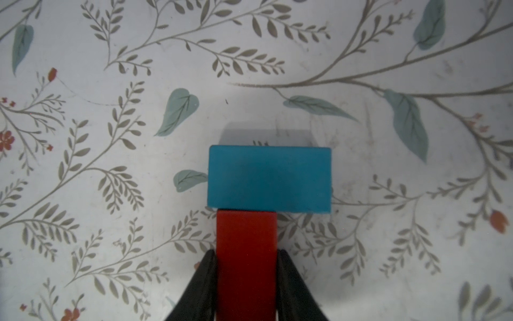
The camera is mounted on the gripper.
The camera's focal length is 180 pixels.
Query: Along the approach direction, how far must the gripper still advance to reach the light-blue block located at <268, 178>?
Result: About 0.7 cm.
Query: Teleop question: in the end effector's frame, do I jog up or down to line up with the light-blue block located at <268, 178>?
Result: Up.
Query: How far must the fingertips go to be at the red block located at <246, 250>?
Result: About 1.7 cm.
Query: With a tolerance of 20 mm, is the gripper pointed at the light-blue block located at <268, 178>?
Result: No.
